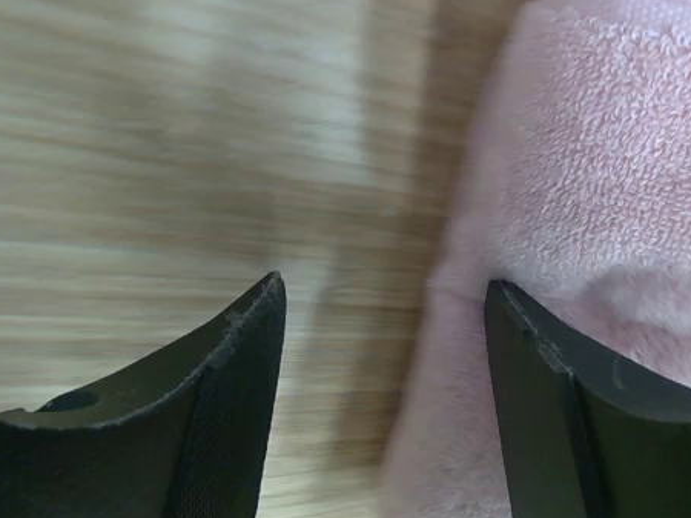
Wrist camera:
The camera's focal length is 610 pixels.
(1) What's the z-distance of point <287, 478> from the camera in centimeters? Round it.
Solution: 19 cm
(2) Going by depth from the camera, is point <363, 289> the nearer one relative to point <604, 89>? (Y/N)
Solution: N
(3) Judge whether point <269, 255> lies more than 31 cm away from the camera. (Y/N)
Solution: N
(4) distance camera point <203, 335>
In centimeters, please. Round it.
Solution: 11 cm
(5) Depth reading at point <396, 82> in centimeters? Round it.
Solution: 15 cm
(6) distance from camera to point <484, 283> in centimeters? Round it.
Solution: 14 cm
